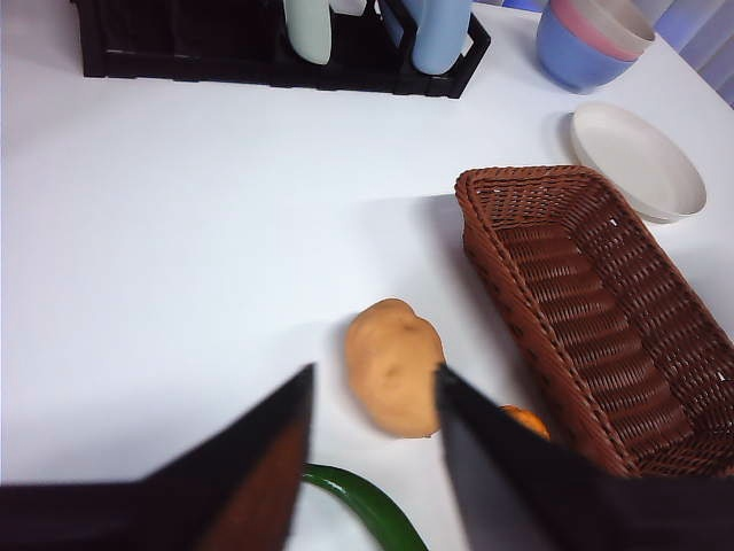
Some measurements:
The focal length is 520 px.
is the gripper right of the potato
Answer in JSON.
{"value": false}
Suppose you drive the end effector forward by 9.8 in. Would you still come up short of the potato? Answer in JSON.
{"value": false}
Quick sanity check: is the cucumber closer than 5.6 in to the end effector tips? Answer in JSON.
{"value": false}
